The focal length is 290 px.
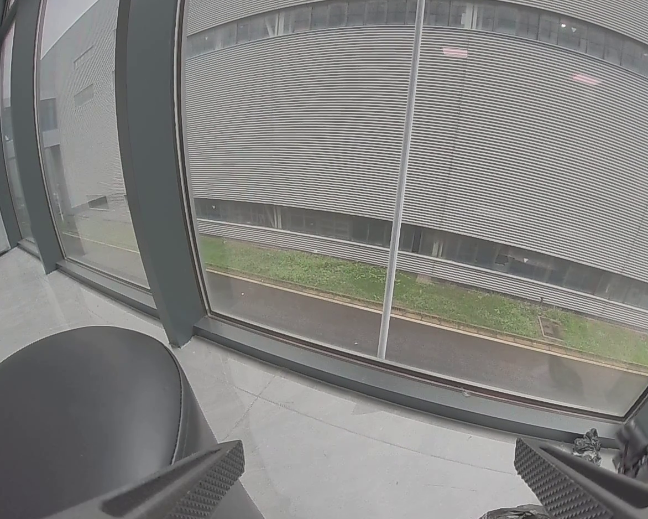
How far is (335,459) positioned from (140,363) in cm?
38.8

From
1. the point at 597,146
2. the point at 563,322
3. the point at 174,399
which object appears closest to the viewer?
the point at 174,399

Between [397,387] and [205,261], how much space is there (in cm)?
54.4

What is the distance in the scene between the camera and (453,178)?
1.319 ft

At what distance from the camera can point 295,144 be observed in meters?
0.50

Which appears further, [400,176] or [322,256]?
[322,256]

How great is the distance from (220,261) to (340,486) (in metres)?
0.55

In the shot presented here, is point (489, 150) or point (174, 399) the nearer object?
point (174, 399)

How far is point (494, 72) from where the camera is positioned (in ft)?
1.06

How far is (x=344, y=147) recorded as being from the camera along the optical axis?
1.518 ft

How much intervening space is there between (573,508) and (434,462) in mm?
471

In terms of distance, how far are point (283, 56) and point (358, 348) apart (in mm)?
580

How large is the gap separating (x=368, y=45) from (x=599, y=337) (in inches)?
24.70

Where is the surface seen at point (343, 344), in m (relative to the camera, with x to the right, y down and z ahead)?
(0.039, 0.188, 0.620)

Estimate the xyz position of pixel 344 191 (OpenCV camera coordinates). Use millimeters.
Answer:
(33, -116, 490)

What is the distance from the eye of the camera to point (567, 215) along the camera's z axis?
0.34 metres

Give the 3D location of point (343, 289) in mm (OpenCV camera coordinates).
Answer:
(38, 57, 564)

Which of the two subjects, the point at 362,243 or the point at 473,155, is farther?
the point at 362,243

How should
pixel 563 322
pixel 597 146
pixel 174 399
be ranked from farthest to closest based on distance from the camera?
1. pixel 563 322
2. pixel 597 146
3. pixel 174 399

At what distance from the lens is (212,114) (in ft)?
1.81

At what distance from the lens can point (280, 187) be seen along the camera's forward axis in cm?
54.4

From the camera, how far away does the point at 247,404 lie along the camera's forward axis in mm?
538

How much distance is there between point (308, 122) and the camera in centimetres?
47.3
